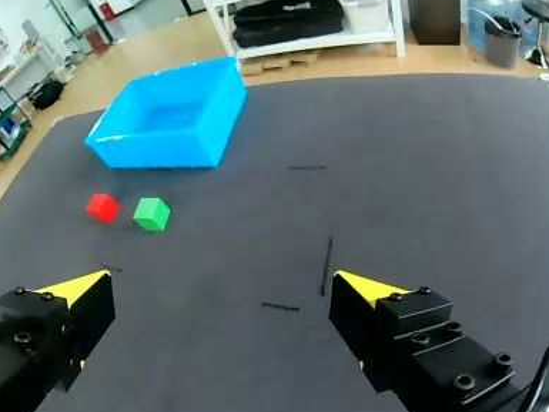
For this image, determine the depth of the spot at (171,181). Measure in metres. About 0.405 metres.
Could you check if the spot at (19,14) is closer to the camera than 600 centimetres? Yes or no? Yes.
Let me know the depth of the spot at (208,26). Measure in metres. About 2.614 metres.
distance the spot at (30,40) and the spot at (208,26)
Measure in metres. About 2.867 metres.
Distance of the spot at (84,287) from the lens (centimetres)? About 8.7 centimetres.
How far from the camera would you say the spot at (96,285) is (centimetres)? About 9.2 centimetres.
